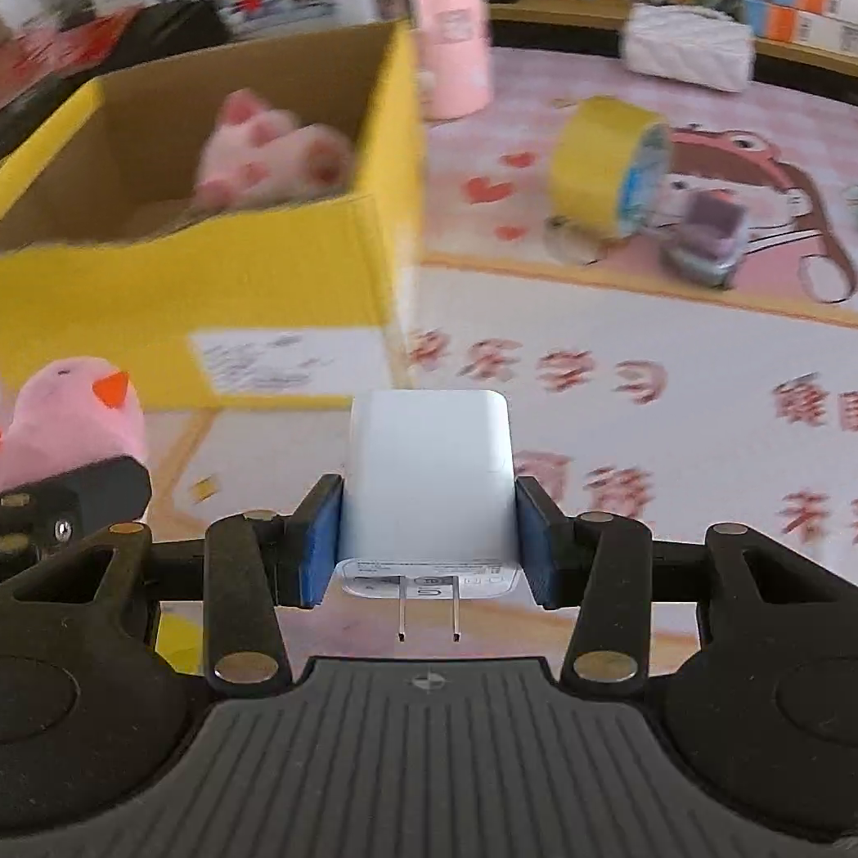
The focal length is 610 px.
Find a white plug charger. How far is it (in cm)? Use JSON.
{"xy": [431, 477], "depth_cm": 13.4}
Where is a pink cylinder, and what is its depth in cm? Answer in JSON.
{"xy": [447, 19], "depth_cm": 42.7}
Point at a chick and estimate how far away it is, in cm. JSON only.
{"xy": [71, 428], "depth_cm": 16.0}
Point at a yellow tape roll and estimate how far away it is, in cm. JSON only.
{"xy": [607, 178], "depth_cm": 30.7}
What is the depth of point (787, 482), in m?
0.238
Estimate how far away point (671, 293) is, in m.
0.326
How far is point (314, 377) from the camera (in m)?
0.277
